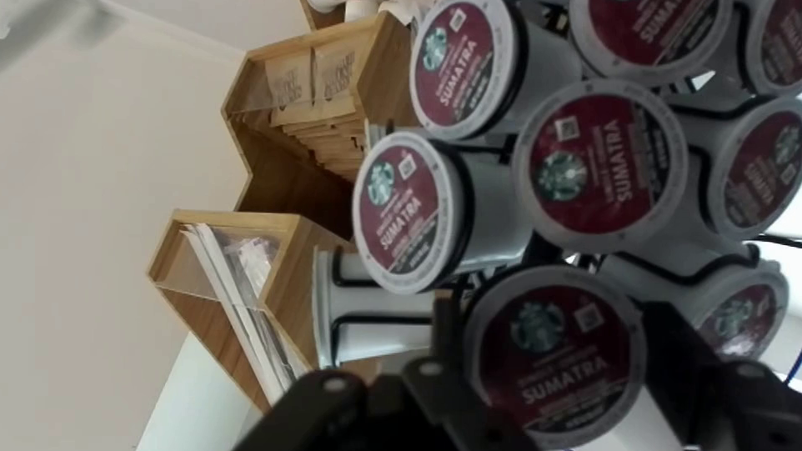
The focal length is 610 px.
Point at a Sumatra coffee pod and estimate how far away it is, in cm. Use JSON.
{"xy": [599, 153], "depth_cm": 17.2}
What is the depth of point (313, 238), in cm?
34.9
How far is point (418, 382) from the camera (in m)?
0.12
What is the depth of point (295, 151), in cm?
49.9
